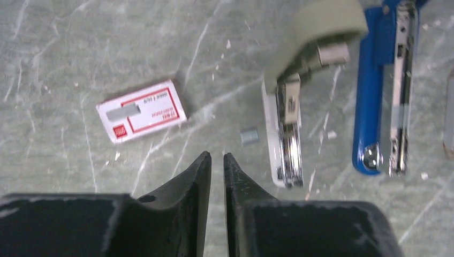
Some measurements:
Length of the small red-and-white staple box (longest side) (inches)? Round it. Return JSON.

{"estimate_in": 3}

Can you tell whether the small red-and-white staple box is broader than 0.7 inches? Return JSON.

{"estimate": true}

